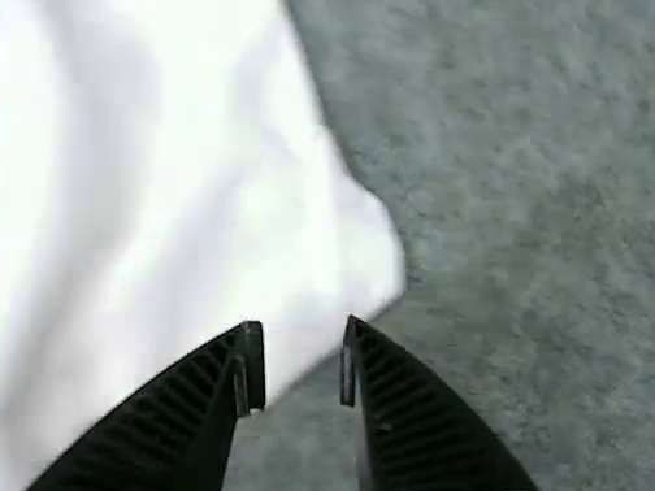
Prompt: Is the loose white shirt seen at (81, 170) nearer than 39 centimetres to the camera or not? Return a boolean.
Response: True

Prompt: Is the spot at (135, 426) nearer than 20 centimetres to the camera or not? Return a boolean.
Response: True

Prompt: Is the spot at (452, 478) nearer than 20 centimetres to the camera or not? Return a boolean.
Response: True

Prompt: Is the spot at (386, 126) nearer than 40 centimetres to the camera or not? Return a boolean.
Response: True

